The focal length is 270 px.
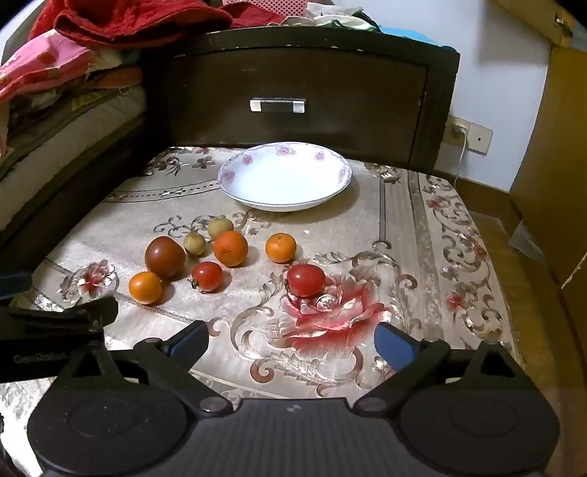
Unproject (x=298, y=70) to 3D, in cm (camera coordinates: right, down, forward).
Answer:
(0.5, -29.0, 34.7)

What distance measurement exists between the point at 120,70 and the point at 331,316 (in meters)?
0.530

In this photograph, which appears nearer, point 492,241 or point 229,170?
point 229,170

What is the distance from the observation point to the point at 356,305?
239mm

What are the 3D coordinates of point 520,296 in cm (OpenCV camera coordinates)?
(64.0, 10.6, 57.1)

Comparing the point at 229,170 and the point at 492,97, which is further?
the point at 492,97

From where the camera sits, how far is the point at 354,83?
34.4 centimetres

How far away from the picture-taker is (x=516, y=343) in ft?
0.634

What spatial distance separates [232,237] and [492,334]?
10.79 inches

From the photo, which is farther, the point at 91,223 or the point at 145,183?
the point at 145,183

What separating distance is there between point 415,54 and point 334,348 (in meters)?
0.401

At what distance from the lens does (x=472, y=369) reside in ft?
0.203

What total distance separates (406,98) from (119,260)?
1.503 feet

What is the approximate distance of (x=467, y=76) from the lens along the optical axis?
0.537 meters

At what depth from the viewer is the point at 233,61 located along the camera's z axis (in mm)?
349

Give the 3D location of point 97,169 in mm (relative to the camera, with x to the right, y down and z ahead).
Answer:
(-336, -153, 355)

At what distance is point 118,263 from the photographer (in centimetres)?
27.2

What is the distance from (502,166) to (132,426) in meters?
1.040

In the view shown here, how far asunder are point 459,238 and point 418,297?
12.6 cm

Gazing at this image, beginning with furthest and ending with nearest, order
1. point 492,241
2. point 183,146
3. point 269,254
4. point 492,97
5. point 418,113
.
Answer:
point 492,241 → point 492,97 → point 183,146 → point 418,113 → point 269,254

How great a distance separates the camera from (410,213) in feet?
1.104

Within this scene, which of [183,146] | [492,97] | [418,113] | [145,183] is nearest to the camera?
[418,113]

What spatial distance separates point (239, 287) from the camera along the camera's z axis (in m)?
0.257
